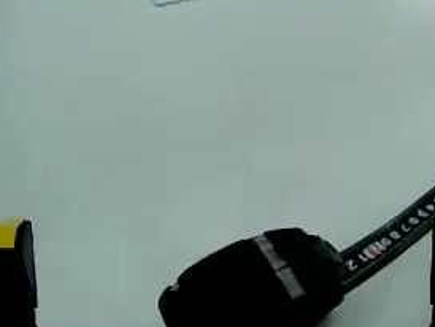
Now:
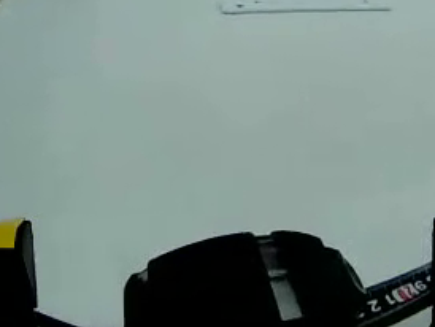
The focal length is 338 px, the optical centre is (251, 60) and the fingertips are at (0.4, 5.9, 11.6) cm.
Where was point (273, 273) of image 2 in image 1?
[277, 266]
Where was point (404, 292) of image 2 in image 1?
[373, 250]
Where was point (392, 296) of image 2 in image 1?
[364, 254]
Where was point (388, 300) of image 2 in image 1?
[361, 258]
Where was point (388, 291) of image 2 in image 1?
[360, 250]
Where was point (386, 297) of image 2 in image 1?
[359, 256]
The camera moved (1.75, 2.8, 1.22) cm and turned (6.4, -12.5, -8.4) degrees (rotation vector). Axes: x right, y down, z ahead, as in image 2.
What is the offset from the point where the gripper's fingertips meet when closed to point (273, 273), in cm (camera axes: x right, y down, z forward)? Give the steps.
Match in image 1: (277, 266)
Lens distortion: too large to triangulate
Estimated depth ≈ 7.4 cm
Right of the camera ≈ 0.6 cm
Down from the camera ≈ 5.5 cm
Offset = (right, down, depth) − fingertips = (0.6, 5.5, 7.4) − (0.4, 5.9, 11.6) = (0.2, -0.4, -4.2) cm
Between the fingers? maybe
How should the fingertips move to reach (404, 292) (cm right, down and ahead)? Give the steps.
Match in image 1: (373, 250)
Lens distortion: too large to triangulate
Estimated depth ≈ 13.1 cm
Right of the camera ≈ 7.9 cm
Down from the camera ≈ 12.0 cm
Offset = (right, down, depth) − fingertips = (7.9, 12.0, 13.1) − (0.4, 5.9, 11.6) = (7.5, 6.1, 1.5) cm
Between the fingers? no
